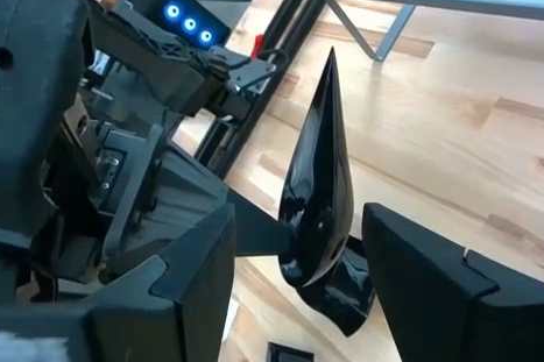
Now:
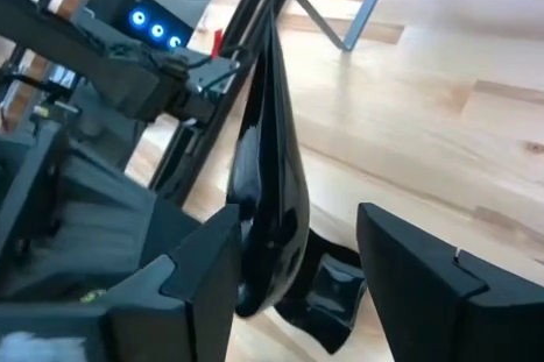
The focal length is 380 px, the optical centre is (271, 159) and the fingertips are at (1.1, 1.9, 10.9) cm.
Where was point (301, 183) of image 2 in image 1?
[348, 183]
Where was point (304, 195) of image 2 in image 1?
[350, 194]
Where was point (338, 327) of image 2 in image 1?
[354, 314]
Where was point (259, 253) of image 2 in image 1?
[308, 239]
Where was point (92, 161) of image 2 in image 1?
[183, 156]
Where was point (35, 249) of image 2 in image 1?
[142, 220]
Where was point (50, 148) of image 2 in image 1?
[156, 145]
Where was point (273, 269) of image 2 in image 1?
[322, 253]
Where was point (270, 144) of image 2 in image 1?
[326, 149]
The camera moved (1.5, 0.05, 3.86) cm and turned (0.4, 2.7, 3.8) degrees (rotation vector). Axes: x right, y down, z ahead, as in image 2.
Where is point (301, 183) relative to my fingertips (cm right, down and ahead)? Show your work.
In image 1: (348, 183)
Lens distortion: small
With the camera's turn undone = (348, 183) rotated by (-0.4, -2.7, -3.8) degrees = (331, 181)
Shift in x = 331 − 301 = 30 px
Pixels from centre = 331 − 271 = 60 px
Depth = (focal length × move right − pixels from centre × move ahead) / shift = (380 × 1.5 − 60 × 3.86) / 30 = (570 − 231.6) / 30 = 338.4 / 30 = 11.3 cm
Right of the camera = (x − centre x) × depth / focal length = (301 − 271) × 11.3 / 380 = 0.9 cm
Down from the camera = (y − centre y) × depth / focal length = (183 − 159) × 11.3 / 380 = 0.7 cm
From the fingertips = (right, down, depth) − fingertips = (0.9, 0.7, 11.3) − (1.1, 1.9, 10.9) = (-0.2, -1.2, 0.4) cm
Would the fingertips close on that exact spot? maybe
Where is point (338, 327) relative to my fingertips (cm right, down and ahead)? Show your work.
In image 1: (354, 314)
Lens distortion: small
With the camera's turn undone = (354, 314) rotated by (-0.4, -2.7, -3.8) degrees = (346, 310)
Shift in y = 310 − 327 = -17 px
Pixels from centre = 310 − 159 = 151 px
Depth = (focal length × move down − pixels from centre × move ahead) / shift = (380 × 0.05 − 151 × 3.86) / (-17) = (19 − 582.86) / (-17) = -563.86 / (-17) = 33.2 cm
Right of the camera = (x − centre x) × depth / focal length = (338 − 271) × 33.2 / 380 = 5.9 cm
Down from the camera = (y − centre y) × depth / focal length = (327 − 159) × 33.2 / 380 = 14.7 cm
From the fingertips = (right, down, depth) − fingertips = (5.9, 14.7, 33.2) − (1.1, 1.9, 10.9) = (4.8, 12.8, 22.3) cm
Would the fingertips close on that exact spot? no
